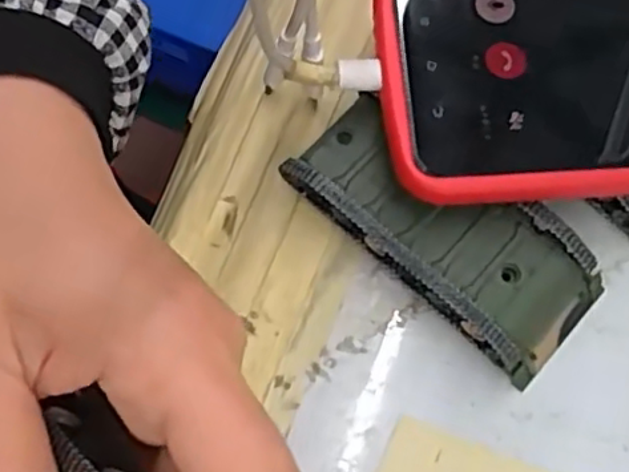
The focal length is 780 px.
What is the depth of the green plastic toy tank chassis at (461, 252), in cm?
24.1
